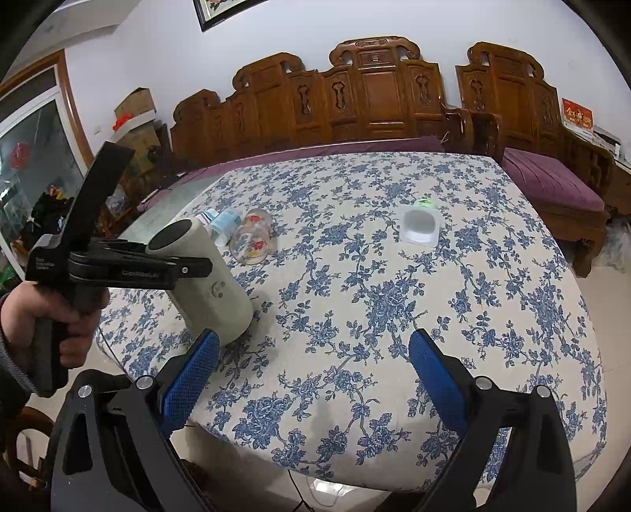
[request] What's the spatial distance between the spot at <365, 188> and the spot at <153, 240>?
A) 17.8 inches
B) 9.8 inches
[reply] A) 17.8 inches
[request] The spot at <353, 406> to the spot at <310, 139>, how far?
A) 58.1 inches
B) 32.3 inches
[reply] A) 58.1 inches
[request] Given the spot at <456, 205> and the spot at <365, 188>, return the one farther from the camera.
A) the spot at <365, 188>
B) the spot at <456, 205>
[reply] A) the spot at <365, 188>
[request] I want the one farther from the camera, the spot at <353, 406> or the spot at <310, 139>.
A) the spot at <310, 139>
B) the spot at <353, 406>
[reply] A) the spot at <310, 139>
